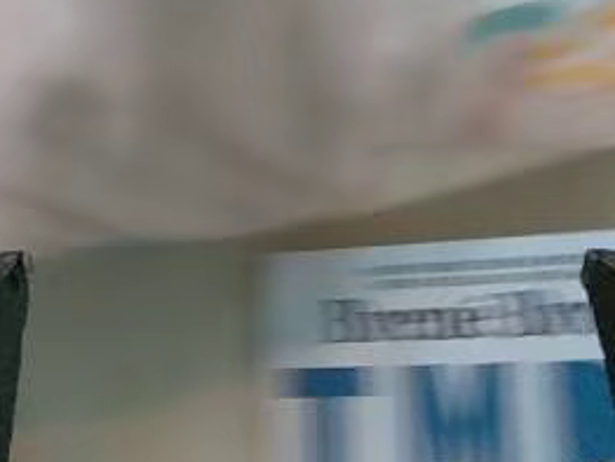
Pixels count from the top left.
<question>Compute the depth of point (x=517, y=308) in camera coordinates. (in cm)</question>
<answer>roughly 25.5 centimeters</answer>
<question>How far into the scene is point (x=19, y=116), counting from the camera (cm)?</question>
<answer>roughly 21.1 centimeters</answer>
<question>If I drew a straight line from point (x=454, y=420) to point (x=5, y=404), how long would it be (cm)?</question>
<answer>roughly 16.9 centimeters</answer>
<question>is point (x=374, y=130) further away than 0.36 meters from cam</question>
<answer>no</answer>
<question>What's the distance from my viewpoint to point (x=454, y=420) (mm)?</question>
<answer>roughly 251 millimeters</answer>
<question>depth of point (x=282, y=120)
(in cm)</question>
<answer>roughly 23.3 centimeters</answer>
